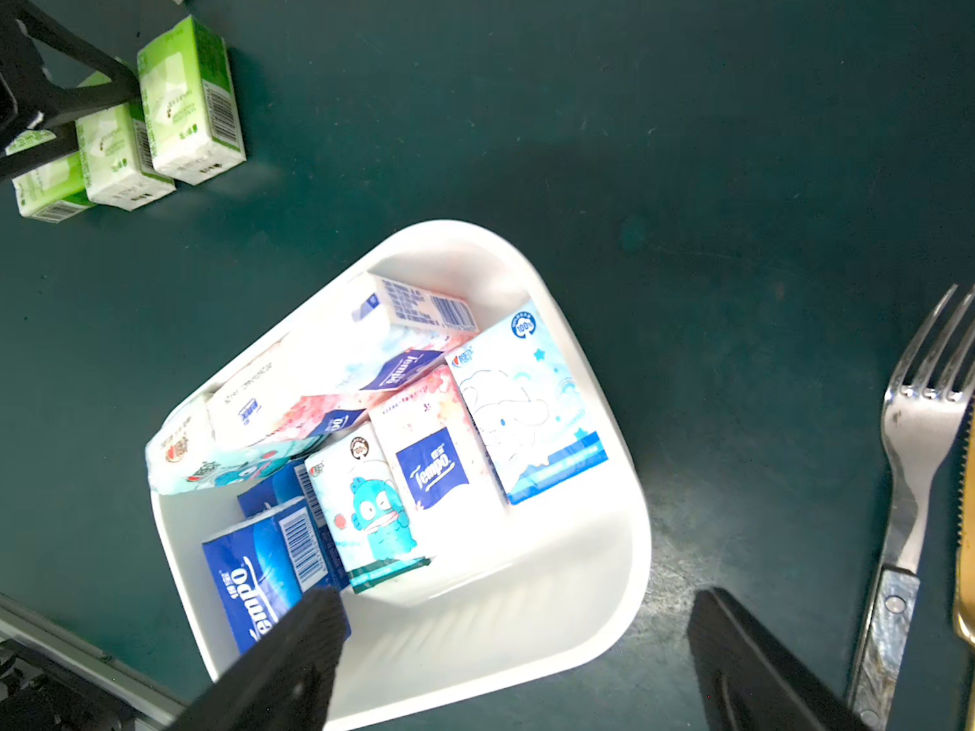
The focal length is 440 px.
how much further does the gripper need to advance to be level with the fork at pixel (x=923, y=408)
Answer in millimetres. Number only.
87
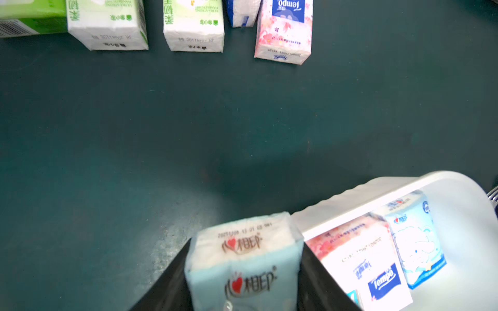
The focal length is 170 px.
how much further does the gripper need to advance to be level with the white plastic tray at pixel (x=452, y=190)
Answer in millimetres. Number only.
56
